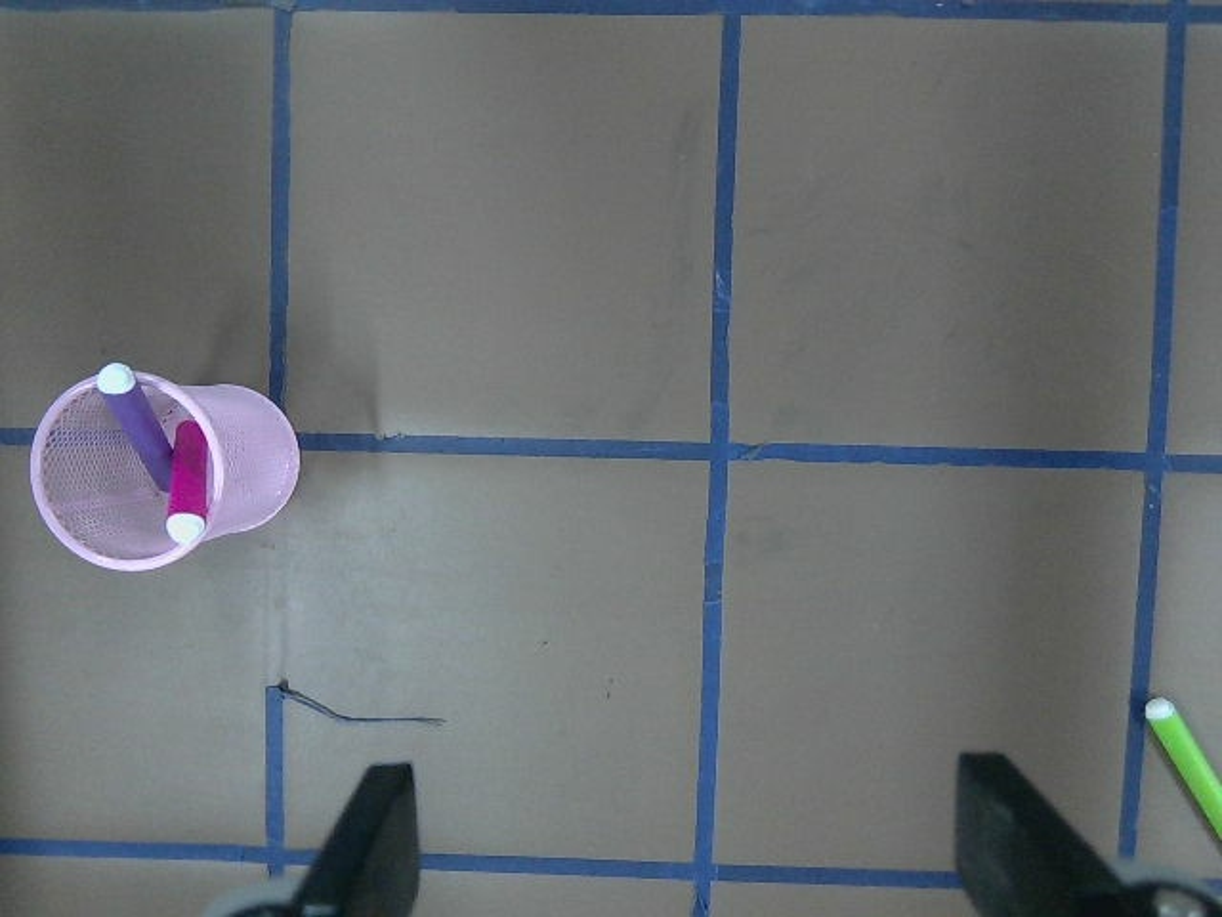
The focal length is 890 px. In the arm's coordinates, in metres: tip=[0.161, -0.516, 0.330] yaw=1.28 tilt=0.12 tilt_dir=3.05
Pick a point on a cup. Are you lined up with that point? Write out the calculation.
Cup: at (247, 461)
Where the gripper would land: (654, 564)
Gap right in the image ≈ -0.196 m
Gap up in the image ≈ 0.061 m
Image right, in the arm's axes = (cos(yaw), sin(yaw)) = (cos(1.28), sin(1.28)) = (0.287, 0.958)
Image up, in the arm's axes = (-sin(yaw), cos(yaw)) = (-0.958, 0.287)
Move = gap right × image right + gap up × image up = -0.196 × (0.287, 0.958) + 0.061 × (-0.958, 0.287) = (-0.115, -0.170) m
Goal = tip + move = (0.161, -0.516) + (-0.115, -0.170) = (0.046, -0.686) m
Length of the move = √((-0.115)² + (-0.170)²) = 0.205 m
Lined up (within 0.02 m)? 0.205 ≥ 0.02, so no
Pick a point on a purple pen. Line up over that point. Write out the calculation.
Purple pen: at (136, 425)
Where the gripper would land: (654, 564)
Gap right in the image ≈ -0.234 m
Gap up in the image ≈ 0.079 m
Image right, in the arm's axes = (cos(yaw), sin(yaw)) = (cos(1.28), sin(1.28)) = (0.287, 0.958)
Image up, in the arm's axes = (-sin(yaw), cos(yaw)) = (-0.958, 0.287)
Move = gap right × image right + gap up × image up = -0.234 × (0.287, 0.958) + 0.079 × (-0.958, 0.287) = (-0.143, -0.201) m
Goal = tip + move = (0.161, -0.516) + (-0.143, -0.201) = (0.018, -0.717) m
Length of the move = √((-0.143)² + (-0.201)²) = 0.247 m
Lined up before the move (within 0.02 m)? 0.247 ≥ 0.02, so no
